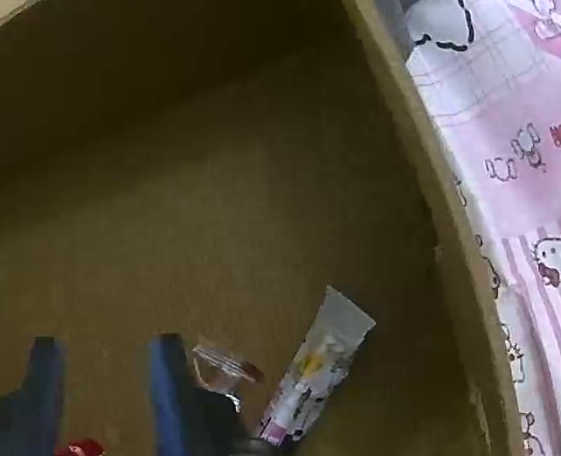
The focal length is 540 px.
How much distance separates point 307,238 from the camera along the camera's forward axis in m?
0.21

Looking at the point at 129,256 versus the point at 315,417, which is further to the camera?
the point at 129,256

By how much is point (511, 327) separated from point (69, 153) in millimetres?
208

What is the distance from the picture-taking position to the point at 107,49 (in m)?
0.17

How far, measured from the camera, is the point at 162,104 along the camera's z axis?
0.736ft

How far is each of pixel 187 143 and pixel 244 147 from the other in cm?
2.6

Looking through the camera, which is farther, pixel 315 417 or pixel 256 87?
pixel 256 87

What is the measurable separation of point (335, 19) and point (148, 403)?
0.572 ft

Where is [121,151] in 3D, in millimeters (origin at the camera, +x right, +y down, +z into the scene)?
(-73, -35, 238)

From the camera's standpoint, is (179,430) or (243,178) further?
(243,178)

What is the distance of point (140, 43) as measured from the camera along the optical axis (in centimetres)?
17.5

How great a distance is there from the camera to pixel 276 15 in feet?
0.60

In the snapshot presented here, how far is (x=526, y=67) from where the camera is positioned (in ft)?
0.69

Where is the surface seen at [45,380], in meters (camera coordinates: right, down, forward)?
(-0.043, 0.029, 0.092)

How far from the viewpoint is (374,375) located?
0.642ft

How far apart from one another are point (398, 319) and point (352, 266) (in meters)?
0.03

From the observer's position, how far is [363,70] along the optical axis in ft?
0.69

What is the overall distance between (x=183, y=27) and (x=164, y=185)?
79mm

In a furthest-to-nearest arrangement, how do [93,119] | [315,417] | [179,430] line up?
[93,119] → [315,417] → [179,430]

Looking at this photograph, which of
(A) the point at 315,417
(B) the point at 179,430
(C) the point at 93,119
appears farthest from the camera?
(C) the point at 93,119

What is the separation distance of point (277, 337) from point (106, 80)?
4.67 inches

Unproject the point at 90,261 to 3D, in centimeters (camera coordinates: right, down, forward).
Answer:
(-8.7, 1.6, 23.8)

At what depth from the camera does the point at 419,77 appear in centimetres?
23.3
